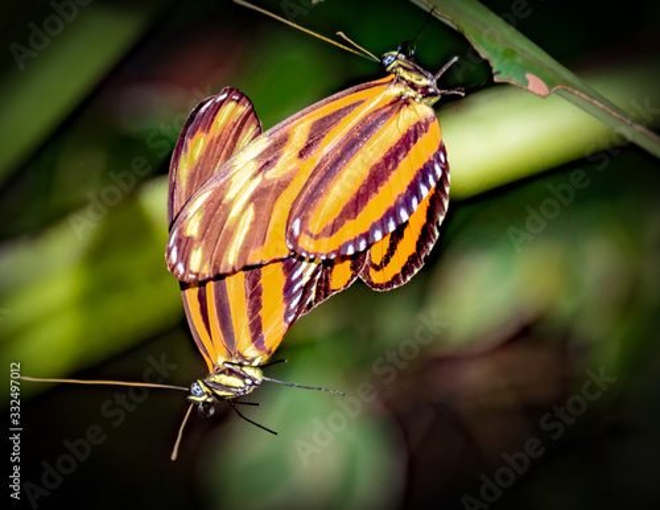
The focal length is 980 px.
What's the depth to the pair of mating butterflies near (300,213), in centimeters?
13.6 cm
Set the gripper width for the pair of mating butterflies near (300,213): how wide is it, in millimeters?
36 mm
